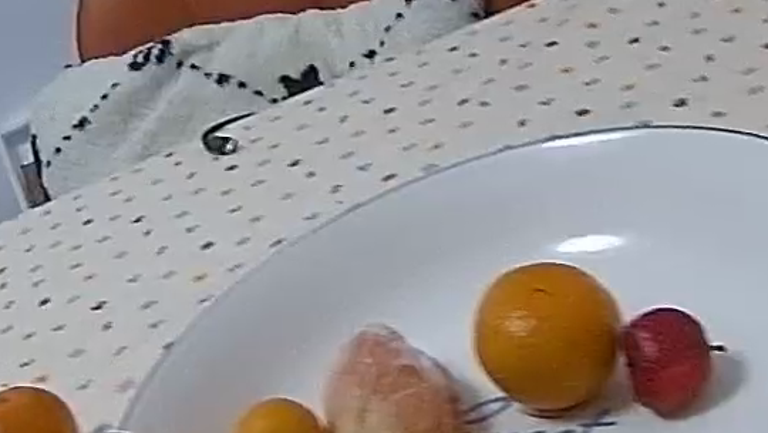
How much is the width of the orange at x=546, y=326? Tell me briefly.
It's about 36 mm across.
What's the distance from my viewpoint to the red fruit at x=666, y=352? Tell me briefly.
Roughly 246 mm from the viewpoint.
